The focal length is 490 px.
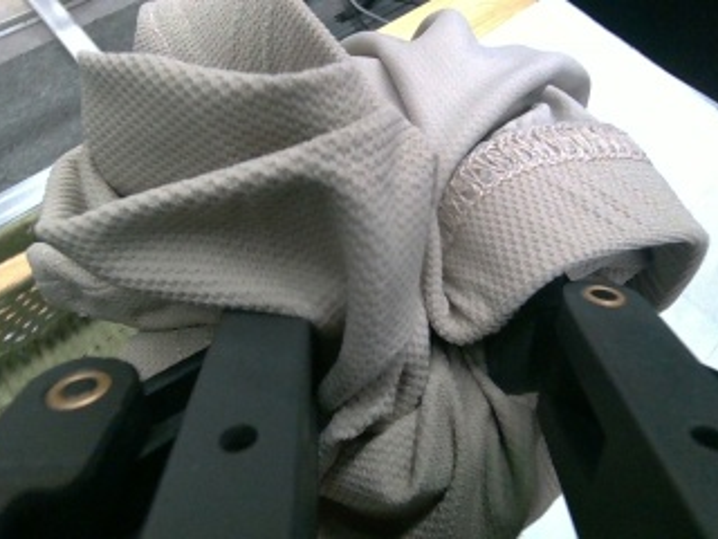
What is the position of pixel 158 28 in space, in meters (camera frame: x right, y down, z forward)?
(-0.038, -0.045, 0.092)

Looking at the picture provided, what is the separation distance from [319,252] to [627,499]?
0.054 meters

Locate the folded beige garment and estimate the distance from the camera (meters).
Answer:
(373,192), 0.073 meters

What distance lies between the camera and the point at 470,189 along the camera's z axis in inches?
3.59

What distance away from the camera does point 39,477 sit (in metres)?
0.052

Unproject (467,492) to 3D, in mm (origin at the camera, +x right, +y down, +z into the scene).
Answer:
(20, 41, 89)

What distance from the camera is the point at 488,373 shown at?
0.309ft

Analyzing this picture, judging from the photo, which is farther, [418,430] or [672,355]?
[418,430]

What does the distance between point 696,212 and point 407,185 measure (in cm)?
52.4

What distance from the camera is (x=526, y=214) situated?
0.284 feet

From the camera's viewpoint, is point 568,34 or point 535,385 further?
point 568,34

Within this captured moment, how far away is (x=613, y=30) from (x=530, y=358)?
2.438ft

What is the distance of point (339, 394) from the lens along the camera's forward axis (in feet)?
0.274

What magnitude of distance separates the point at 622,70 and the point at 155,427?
65.2cm

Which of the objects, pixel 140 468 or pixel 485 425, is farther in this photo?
pixel 485 425

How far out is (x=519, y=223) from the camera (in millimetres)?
86

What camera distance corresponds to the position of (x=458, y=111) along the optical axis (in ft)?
0.316

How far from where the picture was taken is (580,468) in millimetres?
73
